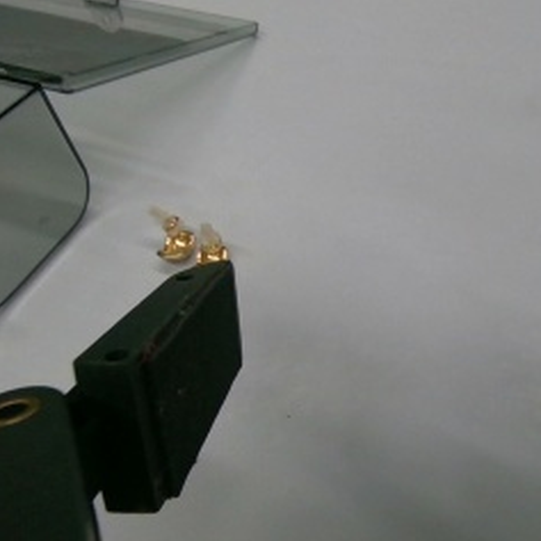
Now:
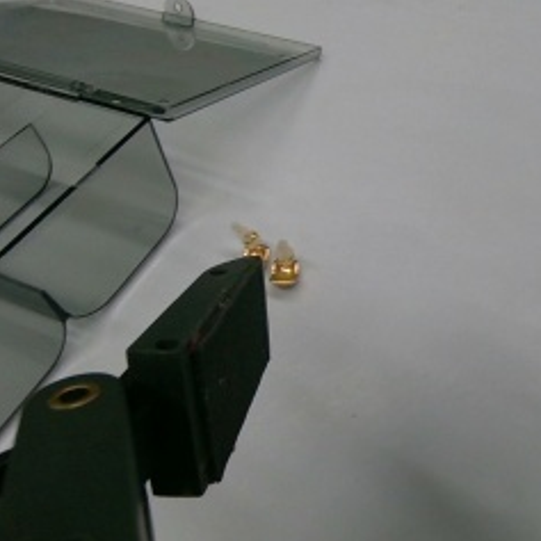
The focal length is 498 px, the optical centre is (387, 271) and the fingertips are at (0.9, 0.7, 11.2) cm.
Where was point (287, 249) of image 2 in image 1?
[212, 235]
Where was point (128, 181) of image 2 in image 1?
[26, 164]
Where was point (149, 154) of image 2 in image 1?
[47, 132]
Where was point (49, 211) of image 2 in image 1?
out of view
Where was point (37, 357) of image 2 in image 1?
out of view
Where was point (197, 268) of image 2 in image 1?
[114, 262]
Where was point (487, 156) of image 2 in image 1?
[443, 132]
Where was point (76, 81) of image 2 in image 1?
out of view
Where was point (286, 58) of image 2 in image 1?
[215, 32]
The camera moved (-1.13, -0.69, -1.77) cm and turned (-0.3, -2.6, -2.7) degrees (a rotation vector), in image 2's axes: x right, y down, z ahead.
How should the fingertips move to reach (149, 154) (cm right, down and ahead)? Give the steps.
In image 1: (47, 132)
Lens distortion: small
Without the rotation = (47, 132) rotated by (0.3, 2.6, 2.7) degrees = (85, 118)
Disparity in x = 85 − 149 = -64 px
Pixels from centre = 85 − 387 = -302 px
Depth = (focal length × move right − pixels from centre × move ahead) / disparity = (498 × (-1.13) − (-302) × (-1.77)) / (-64) = (-562.74 − 534.54) / (-64) = -1097.28 / (-64) = 17.1 cm
Right of the camera = (x − centre x) × depth / focal length = (149 − 387) × 17.1 / 498 = -8.2 cm
Down from the camera = (y − centre y) × depth / focal length = (154 − 271) × 17.1 / 498 = -4.0 cm
Offset = (right, down, depth) − fingertips = (-8.2, -4.0, 17.1) − (0.9, 0.7, 11.2) = (-9.1, -4.7, 5.9) cm
Between the fingers? no
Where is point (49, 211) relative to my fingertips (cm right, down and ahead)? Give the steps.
In image 1: out of view, so can't triangulate
Estimated depth ≈ 13.3 cm
Right of the camera = (x − centre x) × depth / focal length = (49 − 387) × 13.3 / 498 = -9.0 cm
Down from the camera = (y − centre y) × depth / focal length = (211 − 271) × 13.3 / 498 = -1.6 cm
Offset = (right, down, depth) − fingertips = (-9.0, -1.6, 13.3) − (0.9, 0.7, 11.2) = (-9.9, -2.3, 2.1) cm
Between the fingers? no
